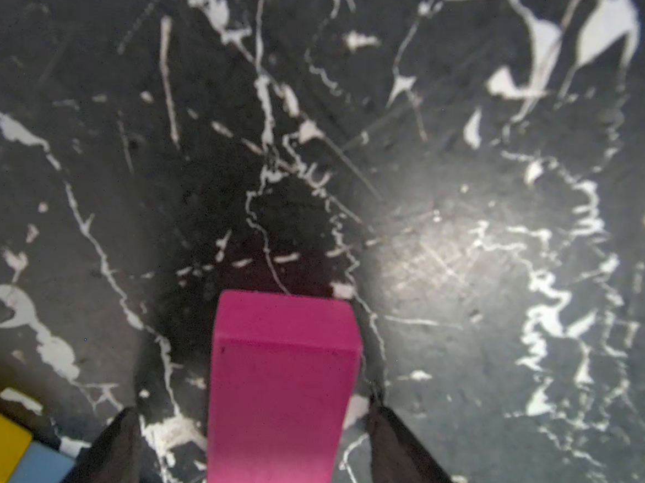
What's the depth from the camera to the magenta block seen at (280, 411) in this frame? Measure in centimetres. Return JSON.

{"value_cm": 7.6}

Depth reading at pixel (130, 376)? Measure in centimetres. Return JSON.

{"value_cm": 8.9}

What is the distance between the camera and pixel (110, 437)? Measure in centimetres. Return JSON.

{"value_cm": 7.3}

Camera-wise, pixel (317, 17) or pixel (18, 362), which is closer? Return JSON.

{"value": "pixel (317, 17)"}

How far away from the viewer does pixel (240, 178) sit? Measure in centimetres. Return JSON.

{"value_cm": 7.1}

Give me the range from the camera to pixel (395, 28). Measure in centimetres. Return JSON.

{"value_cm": 6.4}

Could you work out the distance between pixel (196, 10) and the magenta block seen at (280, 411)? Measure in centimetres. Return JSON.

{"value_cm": 7.2}

